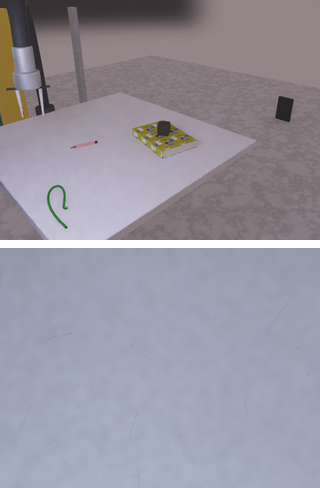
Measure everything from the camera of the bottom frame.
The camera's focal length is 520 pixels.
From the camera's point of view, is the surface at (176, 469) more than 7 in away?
Yes
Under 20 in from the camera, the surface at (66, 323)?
Yes
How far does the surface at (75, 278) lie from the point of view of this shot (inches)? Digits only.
10.1
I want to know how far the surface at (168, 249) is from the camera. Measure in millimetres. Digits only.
249
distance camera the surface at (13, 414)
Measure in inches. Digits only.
11.9
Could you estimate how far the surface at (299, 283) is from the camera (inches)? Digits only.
10.1
